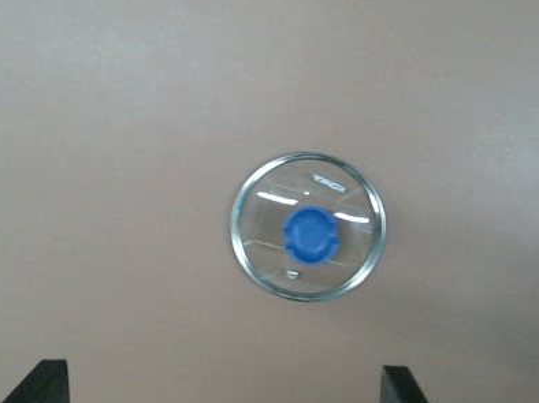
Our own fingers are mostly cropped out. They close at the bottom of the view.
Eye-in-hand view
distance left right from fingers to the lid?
Something like 6.1 cm to the right.
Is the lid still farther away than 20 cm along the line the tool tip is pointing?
Yes.
